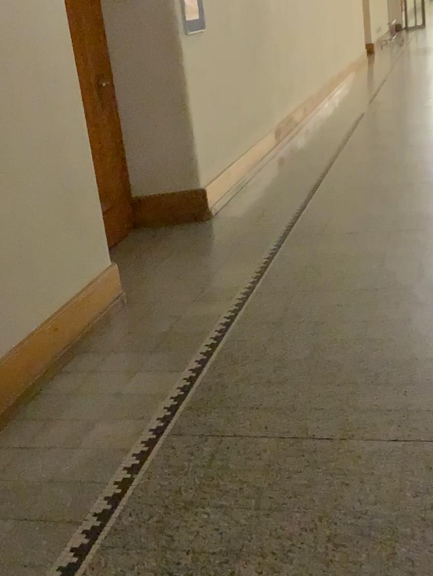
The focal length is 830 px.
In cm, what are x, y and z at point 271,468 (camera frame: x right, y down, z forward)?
(17, 56, 259)

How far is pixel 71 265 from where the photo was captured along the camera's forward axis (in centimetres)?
376

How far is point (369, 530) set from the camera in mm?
2228

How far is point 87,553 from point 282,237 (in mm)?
2960

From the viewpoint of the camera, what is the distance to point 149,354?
353 cm

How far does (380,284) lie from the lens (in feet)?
13.1

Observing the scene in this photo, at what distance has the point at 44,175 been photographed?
3.54 m

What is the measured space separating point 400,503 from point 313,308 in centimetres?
156

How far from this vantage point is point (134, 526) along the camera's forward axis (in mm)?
2392

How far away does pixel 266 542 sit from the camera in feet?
7.36

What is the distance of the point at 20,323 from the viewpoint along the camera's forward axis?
3.32 m

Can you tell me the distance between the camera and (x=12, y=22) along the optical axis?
328 cm

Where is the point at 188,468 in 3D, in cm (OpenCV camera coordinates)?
(-9, 57, 265)

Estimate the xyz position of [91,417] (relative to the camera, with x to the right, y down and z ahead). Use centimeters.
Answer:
(-46, 47, 306)
